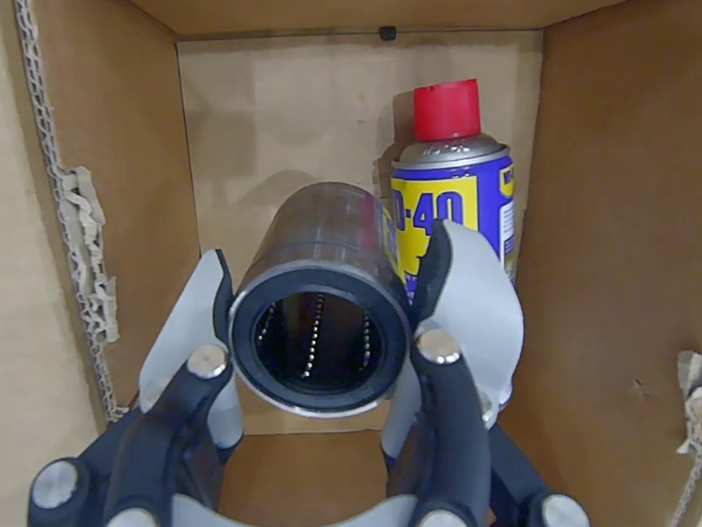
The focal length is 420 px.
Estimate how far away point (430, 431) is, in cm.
7.2
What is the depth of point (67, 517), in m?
0.07
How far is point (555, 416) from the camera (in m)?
0.26
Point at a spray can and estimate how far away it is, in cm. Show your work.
Pixel: (457, 174)
Endpoints: (392, 193), (513, 184)
Span in pixels = sqrt((513 - 392)**2 + (193 - 184)**2) = 121 px
Actual span ~ 6.2 cm
Distance from the camera = focal length * actual span / span in pixels = 420 * 6.2 / 121 = 21.5 cm
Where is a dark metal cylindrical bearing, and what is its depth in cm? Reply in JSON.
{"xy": [318, 323], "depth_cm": 12.2}
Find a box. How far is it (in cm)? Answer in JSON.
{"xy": [21, 116], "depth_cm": 10.2}
